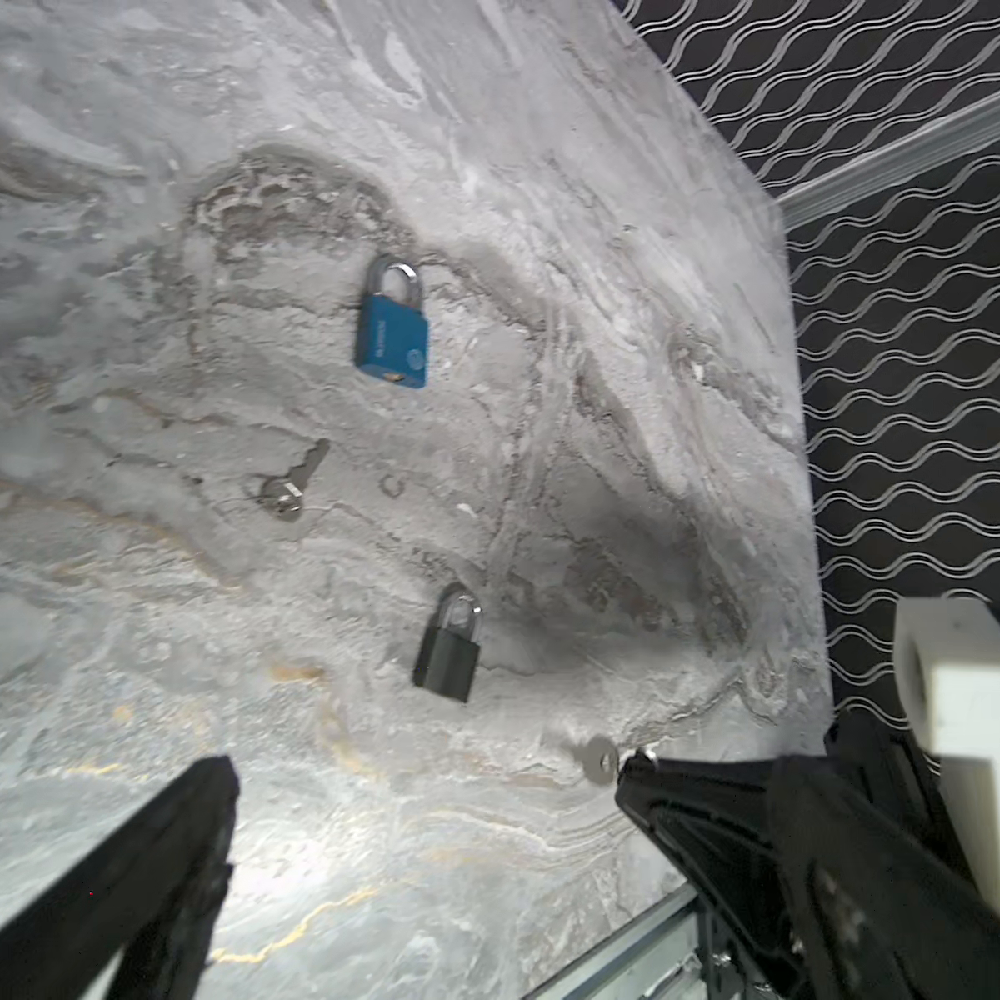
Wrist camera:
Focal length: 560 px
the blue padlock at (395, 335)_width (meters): 0.034
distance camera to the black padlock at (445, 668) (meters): 0.280
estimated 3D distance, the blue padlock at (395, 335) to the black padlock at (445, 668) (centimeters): 15.8
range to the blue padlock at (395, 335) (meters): 0.280
